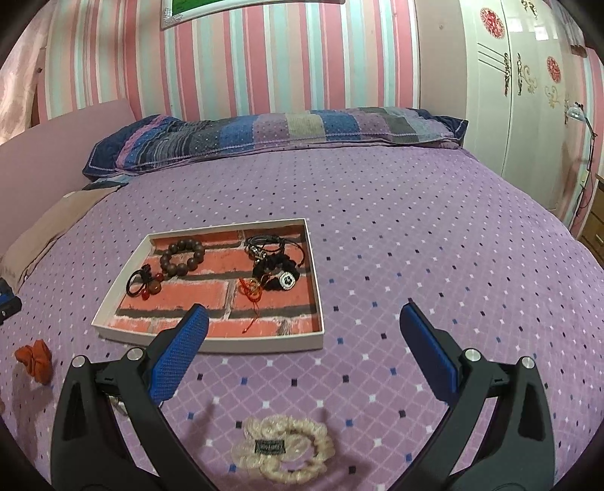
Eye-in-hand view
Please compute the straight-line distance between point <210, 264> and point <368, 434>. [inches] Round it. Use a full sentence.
The direct distance between point <210, 264> and point <368, 434> works out to 13 inches.
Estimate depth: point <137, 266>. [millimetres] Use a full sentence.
The distance from the camera to point <137, 266> is 364 millimetres.
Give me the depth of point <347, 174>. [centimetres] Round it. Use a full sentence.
Relative to the camera, point <347, 174> sits at a depth of 69 centimetres.
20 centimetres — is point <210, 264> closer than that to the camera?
nope
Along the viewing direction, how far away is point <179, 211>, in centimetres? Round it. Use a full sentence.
Looking through the camera, point <179, 211> is about 56 centimetres away.
